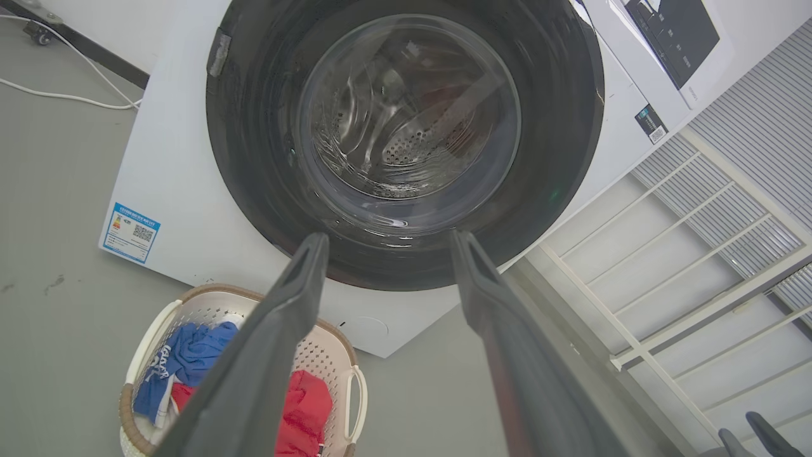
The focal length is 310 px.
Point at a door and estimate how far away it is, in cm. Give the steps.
Pixel: (254, 158)
Opposite edges: (211, 145), (595, 145)
Apparent span = 595 - 211 = 384 px
True span ≈ 49.1 cm
Depth = focal length * true span / apparent span = 310 * 49.1 / 384 = 39.6 cm
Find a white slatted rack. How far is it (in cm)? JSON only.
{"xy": [717, 302], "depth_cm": 145.6}
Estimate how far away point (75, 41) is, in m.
0.796
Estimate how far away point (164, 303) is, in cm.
52.8
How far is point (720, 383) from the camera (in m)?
1.463
